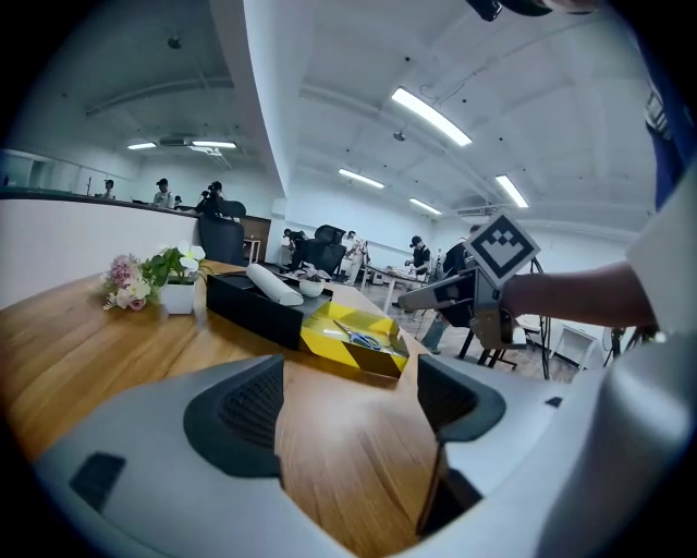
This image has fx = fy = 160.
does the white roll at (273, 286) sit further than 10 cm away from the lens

yes

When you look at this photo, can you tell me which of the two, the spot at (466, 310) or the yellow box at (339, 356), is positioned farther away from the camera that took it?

the yellow box at (339, 356)

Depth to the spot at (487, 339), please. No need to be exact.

about 17 cm

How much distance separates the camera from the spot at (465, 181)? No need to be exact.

about 315 cm

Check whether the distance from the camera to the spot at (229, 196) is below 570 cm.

yes

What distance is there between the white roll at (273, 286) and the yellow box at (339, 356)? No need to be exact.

about 19 cm

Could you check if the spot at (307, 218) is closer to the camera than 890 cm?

yes

